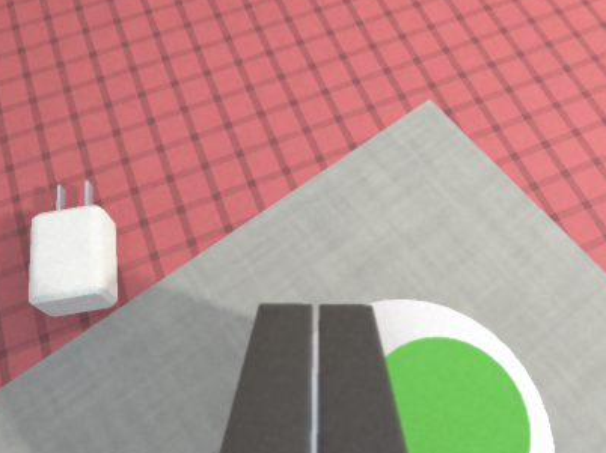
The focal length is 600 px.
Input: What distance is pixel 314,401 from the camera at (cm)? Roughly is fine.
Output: Roughly 14 cm.
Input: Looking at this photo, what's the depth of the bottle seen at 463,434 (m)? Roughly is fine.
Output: Depth: 0.11 m.
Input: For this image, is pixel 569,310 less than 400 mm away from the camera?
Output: Yes.
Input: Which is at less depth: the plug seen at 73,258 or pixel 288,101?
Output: That's the plug seen at 73,258.
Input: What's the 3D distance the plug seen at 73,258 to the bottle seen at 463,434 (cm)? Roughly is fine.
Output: About 20 cm.
